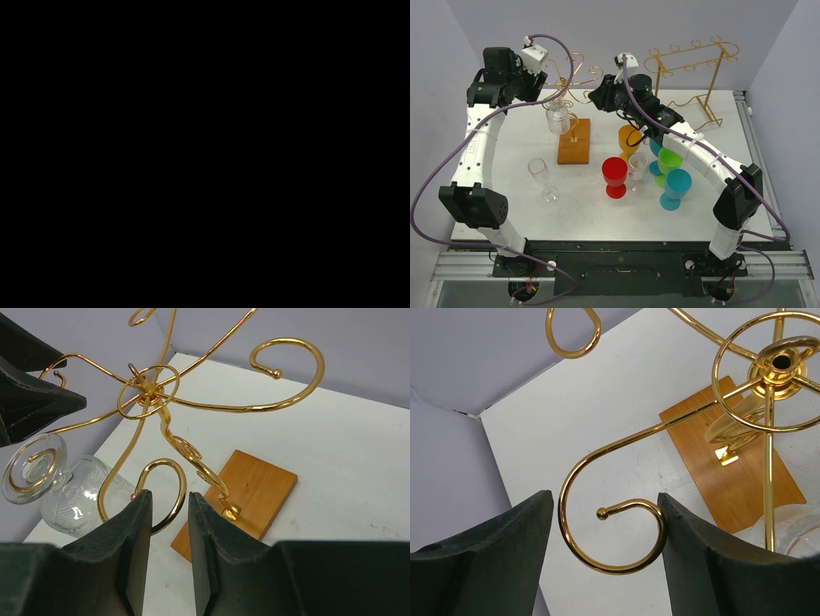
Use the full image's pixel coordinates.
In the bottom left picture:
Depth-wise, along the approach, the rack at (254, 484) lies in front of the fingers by 19.0 cm.
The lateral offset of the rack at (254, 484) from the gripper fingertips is 13.8 cm to the right.
